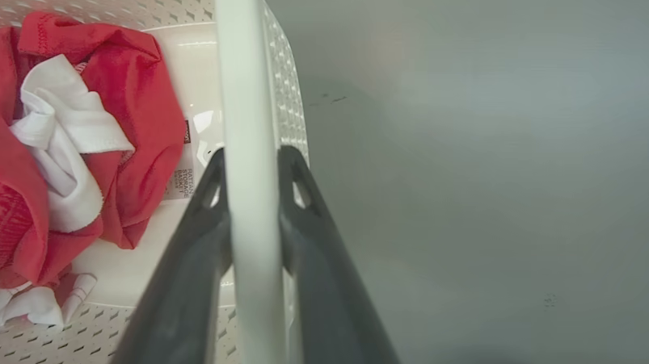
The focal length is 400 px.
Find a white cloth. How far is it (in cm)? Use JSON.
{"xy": [65, 127], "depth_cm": 21.8}
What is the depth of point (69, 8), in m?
0.236
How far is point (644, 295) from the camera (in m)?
0.253
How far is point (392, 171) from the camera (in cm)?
30.4
